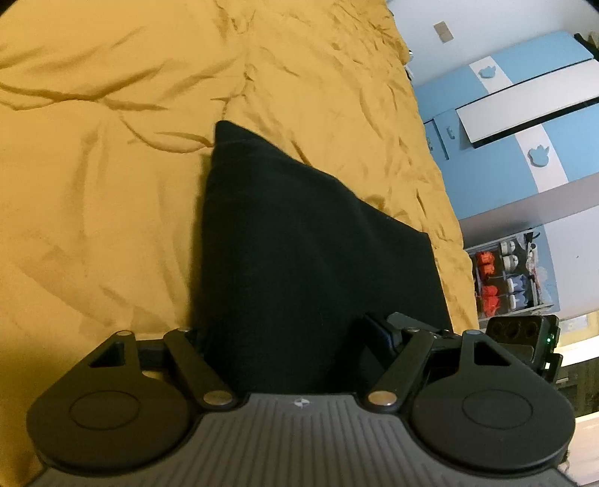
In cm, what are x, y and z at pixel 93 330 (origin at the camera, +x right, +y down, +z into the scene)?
(-8.2, 3.2, 9.0)

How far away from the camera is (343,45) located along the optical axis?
0.428 meters

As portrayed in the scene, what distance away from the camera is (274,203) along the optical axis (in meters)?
0.139

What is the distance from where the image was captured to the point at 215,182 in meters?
0.148

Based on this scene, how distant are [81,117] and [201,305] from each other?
121mm

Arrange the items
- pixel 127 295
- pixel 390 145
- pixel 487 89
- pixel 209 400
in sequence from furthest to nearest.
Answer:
pixel 487 89, pixel 390 145, pixel 127 295, pixel 209 400

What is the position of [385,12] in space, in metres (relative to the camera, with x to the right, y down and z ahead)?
(0.383, -1.066, 0.899)

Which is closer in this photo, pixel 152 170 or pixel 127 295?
pixel 127 295

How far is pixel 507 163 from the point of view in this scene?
124.0 cm

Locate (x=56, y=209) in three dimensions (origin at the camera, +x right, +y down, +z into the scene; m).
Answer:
(-0.104, -0.018, 0.089)

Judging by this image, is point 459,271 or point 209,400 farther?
point 459,271

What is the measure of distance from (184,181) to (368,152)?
24.3 cm

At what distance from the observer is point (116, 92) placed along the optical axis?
0.400ft

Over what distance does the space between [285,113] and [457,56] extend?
2.205m

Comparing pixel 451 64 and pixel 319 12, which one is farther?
pixel 451 64

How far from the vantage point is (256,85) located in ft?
0.693

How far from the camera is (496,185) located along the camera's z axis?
4.227ft

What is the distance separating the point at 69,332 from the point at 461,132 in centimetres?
198.2

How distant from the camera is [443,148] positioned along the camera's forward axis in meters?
1.593

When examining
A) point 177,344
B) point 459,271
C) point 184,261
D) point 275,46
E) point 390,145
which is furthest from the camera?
point 459,271

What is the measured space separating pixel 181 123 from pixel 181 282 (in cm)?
9.7

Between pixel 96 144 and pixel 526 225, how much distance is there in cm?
209.1

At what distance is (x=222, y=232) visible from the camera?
132mm
